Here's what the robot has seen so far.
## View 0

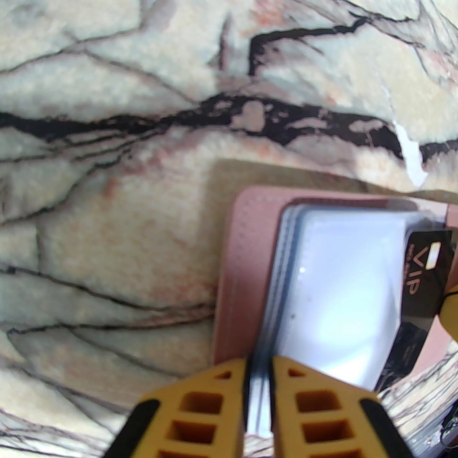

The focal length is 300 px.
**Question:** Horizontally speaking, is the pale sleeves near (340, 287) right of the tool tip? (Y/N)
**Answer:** Y.

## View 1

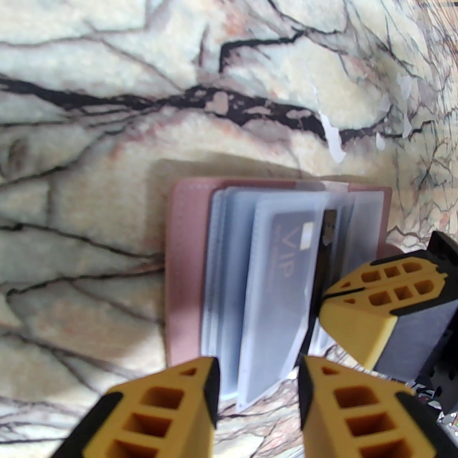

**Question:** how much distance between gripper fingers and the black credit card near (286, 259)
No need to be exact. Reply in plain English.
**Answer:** The distance from the fingertips to the black credit card near (286, 259) is 4 cm.

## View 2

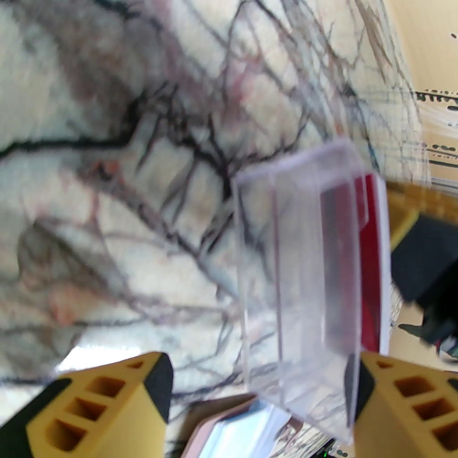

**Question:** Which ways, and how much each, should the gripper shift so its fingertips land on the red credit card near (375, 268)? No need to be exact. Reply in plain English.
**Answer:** In gripper coordinates, the offset from the fingertips to the red credit card near (375, 268) is 5 cm to the right, 2 cm up and 2 cm forward.

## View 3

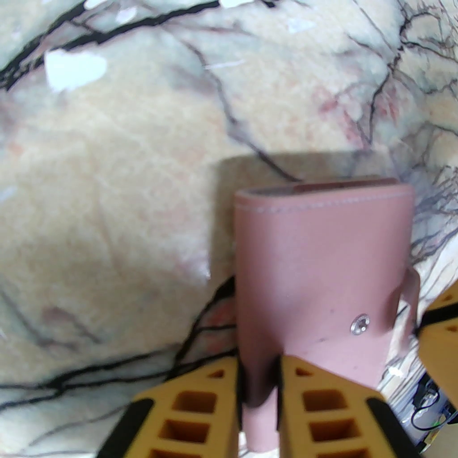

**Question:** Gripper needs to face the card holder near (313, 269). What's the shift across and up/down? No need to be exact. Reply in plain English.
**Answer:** The in-plane displacement between the gripper axis and the card holder near (313, 269) amounts to 2 cm to the right and 3 cm up.

